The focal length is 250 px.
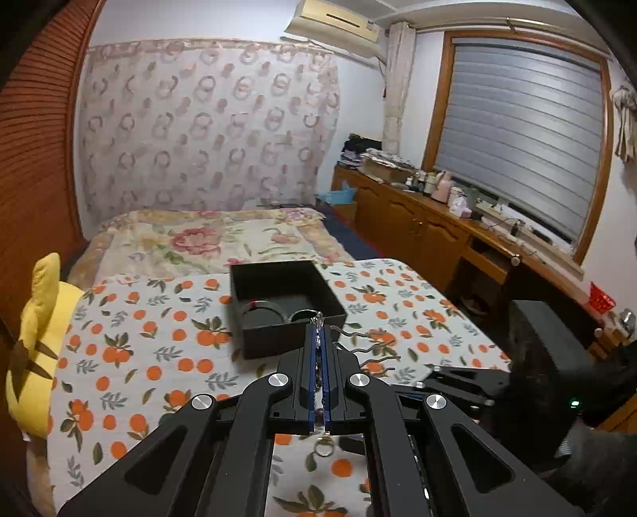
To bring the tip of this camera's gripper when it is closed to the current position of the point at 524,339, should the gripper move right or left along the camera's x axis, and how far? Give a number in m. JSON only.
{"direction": "right", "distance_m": 0.135}

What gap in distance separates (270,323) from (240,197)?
197.1 centimetres

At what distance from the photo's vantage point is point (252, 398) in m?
0.070

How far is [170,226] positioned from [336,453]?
129.7 cm

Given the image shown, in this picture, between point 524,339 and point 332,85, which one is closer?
point 524,339

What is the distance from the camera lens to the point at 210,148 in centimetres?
168.8

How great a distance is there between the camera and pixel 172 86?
123.4cm

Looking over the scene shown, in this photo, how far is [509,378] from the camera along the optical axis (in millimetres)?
132

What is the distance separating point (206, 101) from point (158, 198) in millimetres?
900

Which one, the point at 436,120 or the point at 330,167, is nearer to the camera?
the point at 436,120

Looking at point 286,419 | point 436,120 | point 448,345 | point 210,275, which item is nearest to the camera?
point 286,419

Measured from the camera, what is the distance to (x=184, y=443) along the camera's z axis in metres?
0.047

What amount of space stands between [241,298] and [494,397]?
0.344 meters

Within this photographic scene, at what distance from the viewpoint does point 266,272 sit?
36.1 cm

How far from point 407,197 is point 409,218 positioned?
0.514 ft

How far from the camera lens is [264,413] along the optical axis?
6.4 centimetres

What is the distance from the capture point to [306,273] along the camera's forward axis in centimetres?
38.6

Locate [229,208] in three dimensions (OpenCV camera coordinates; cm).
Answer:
(-79.5, -55.9, 206.1)

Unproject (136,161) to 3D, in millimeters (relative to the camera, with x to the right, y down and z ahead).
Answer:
(-1456, -876, 1413)

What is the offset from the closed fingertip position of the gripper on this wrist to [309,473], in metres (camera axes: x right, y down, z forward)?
(-0.008, 0.154, 0.039)

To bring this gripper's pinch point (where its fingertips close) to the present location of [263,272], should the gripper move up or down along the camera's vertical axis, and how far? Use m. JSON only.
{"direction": "up", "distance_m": 0.033}

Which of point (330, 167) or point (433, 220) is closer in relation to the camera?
point (433, 220)

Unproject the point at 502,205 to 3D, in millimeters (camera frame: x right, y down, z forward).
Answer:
(1347, -480, 1374)

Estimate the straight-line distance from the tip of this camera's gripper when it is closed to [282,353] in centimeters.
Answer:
17.7

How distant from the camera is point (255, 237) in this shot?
119.0 cm

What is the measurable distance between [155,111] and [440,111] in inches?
91.77

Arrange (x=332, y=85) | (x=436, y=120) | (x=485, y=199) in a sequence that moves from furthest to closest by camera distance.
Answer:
(x=332, y=85), (x=436, y=120), (x=485, y=199)
